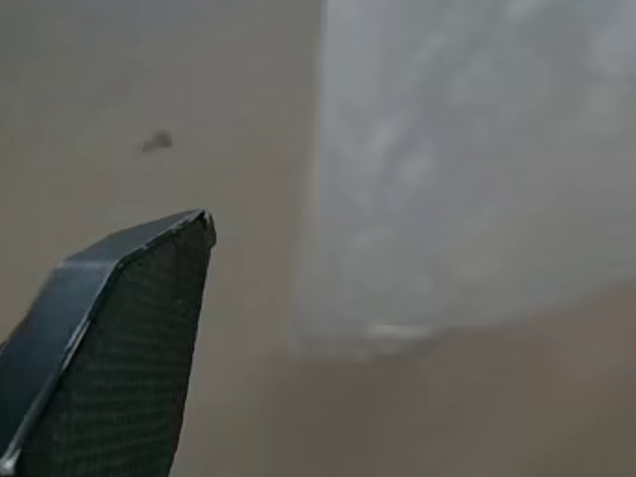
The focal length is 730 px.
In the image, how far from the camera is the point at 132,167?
17.5 centimetres

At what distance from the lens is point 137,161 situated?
0.576ft

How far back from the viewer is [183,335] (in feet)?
0.31

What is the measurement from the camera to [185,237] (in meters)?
0.10

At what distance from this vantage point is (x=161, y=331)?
87 mm

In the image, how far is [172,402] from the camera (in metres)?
0.09

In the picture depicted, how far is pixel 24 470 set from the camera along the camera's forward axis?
0.200 ft

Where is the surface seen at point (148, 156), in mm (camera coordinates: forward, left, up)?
(176, 39, 20)

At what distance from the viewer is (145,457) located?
3.17 inches

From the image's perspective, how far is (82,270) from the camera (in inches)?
3.06
